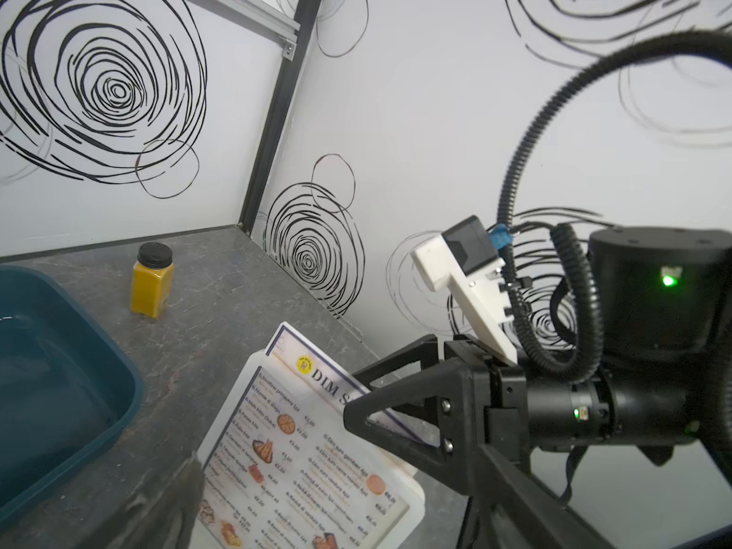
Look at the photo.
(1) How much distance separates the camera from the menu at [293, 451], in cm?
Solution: 23.6
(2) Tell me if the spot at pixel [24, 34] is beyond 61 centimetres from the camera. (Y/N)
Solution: N
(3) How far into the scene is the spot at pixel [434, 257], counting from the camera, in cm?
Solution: 19.0
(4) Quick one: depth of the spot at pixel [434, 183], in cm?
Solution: 57.4
